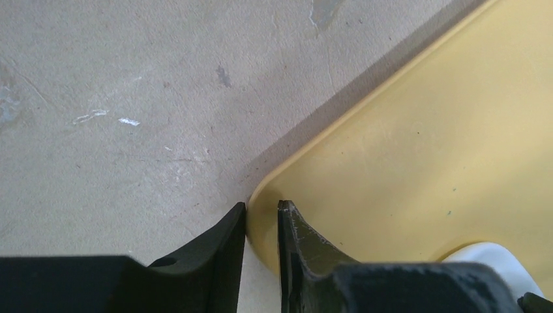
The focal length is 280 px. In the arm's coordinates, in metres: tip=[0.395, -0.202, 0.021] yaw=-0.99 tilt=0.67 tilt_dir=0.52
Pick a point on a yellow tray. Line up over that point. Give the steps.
Yellow tray: at (421, 179)
Going straight down, the gripper lands at: (265, 201)
Error right in the image ≈ 0.089 m
Error up in the image ≈ 0.011 m
Image right, in the arm's axes = (cos(yaw), sin(yaw)) = (cos(-0.99), sin(-0.99)) = (0.549, -0.836)
Image up, in the arm's axes = (-sin(yaw), cos(yaw)) = (0.836, 0.549)
Move = error right × image right + error up × image up = 0.089 × (0.549, -0.836) + 0.011 × (0.836, 0.549) = (0.058, -0.068) m
New position = tip + move = (0.395, -0.202) + (0.058, -0.068) = (0.453, -0.270) m
Length of the move = √(0.058² + (-0.068)²) = 0.089 m
Lined up before the move (within 0.02 m)? 0.089 ≥ 0.02, so no
